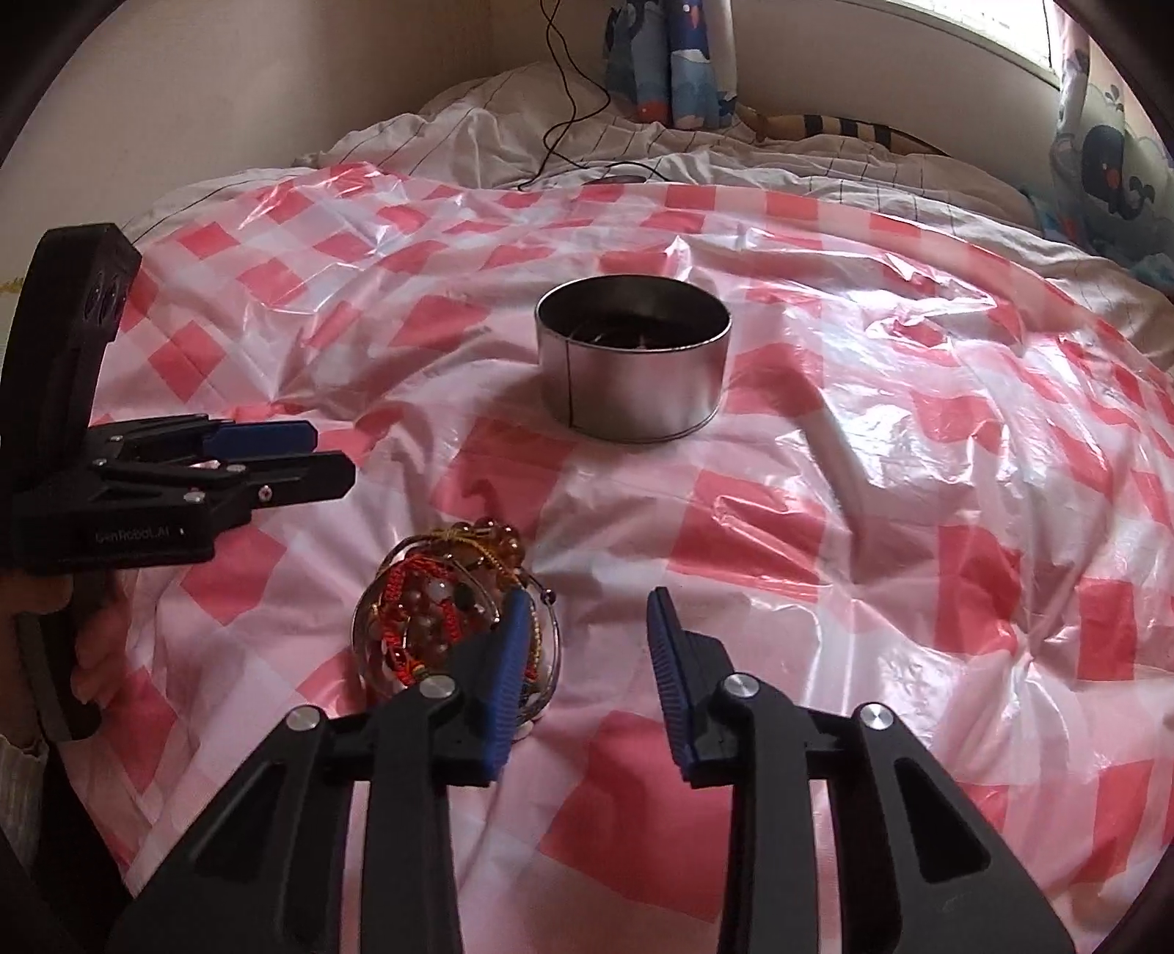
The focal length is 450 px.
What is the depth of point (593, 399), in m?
0.206
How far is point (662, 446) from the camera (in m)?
0.208
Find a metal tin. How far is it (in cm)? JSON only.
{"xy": [642, 369], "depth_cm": 18.9}
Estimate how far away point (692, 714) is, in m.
0.073
